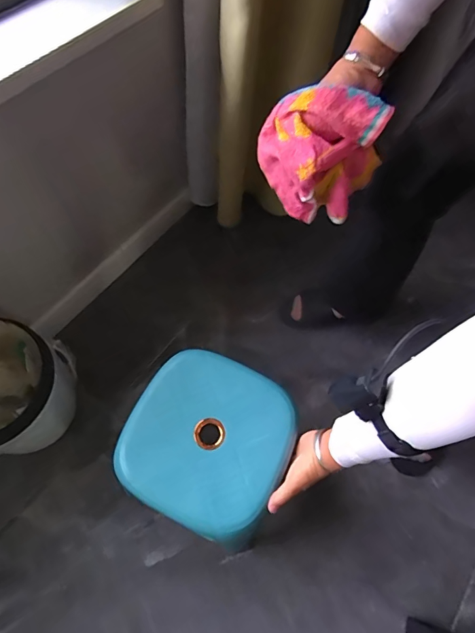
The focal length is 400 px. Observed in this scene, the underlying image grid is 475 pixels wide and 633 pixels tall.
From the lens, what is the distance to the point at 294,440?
63.2 cm

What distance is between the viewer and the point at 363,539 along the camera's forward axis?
2.748 feet

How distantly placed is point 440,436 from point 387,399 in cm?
6.1

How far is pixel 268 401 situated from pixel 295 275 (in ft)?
1.552

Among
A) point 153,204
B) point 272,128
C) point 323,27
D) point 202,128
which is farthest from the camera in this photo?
point 153,204

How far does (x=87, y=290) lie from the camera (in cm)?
99.7

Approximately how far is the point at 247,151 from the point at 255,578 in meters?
0.878

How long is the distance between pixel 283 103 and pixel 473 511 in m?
0.921

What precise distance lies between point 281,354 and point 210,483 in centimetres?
44.9

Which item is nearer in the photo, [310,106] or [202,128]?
[310,106]

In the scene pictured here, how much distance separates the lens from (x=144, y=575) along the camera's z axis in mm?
767

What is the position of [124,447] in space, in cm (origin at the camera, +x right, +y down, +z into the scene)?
(-17.2, 19.9, 60.1)

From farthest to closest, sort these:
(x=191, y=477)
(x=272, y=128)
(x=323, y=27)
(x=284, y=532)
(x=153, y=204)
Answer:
1. (x=153, y=204)
2. (x=284, y=532)
3. (x=323, y=27)
4. (x=191, y=477)
5. (x=272, y=128)

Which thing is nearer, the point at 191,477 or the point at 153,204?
the point at 191,477

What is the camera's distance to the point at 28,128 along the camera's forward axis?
606mm

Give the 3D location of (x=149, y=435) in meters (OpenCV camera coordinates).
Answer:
(-0.136, 0.185, 0.616)

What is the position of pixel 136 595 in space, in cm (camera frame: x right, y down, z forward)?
(-19.1, 52.9, 75.0)

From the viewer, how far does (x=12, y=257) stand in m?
0.758

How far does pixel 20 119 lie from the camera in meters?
0.584

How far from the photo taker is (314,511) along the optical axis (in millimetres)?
853

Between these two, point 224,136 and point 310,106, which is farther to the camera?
point 224,136

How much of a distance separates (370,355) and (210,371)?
0.467m

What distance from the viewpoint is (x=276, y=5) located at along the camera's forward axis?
64.9 cm
